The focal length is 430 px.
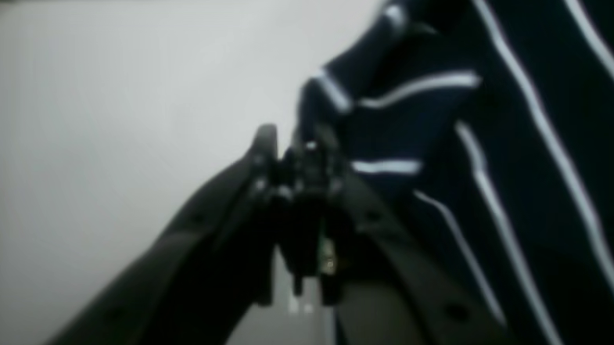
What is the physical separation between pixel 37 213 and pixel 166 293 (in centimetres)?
19.8

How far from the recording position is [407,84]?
160mm

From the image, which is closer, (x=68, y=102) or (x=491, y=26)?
(x=491, y=26)

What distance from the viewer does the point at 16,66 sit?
0.23 m

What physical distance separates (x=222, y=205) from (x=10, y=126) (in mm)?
205

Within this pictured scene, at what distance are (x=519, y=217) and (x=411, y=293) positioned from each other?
10.7 centimetres

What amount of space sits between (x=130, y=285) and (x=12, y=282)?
210 millimetres

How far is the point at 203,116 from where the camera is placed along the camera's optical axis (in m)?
0.19

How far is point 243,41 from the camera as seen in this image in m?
0.19

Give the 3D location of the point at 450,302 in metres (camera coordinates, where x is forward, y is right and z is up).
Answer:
(0.066, 0.022, -0.020)

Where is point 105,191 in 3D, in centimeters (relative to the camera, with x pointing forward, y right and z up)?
(20.8, -10.0, -0.9)

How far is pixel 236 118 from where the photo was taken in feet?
0.62

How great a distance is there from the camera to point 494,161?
0.511ft

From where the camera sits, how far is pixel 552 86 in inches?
6.09

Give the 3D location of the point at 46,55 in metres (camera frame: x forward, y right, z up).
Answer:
(0.223, -0.140, 0.063)

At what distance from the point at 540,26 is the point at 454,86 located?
37 millimetres

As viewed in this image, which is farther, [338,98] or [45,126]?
[45,126]

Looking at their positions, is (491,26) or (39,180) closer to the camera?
(491,26)

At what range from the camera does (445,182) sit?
0.16 meters

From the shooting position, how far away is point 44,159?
0.725 ft

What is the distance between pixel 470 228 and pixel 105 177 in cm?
16.9
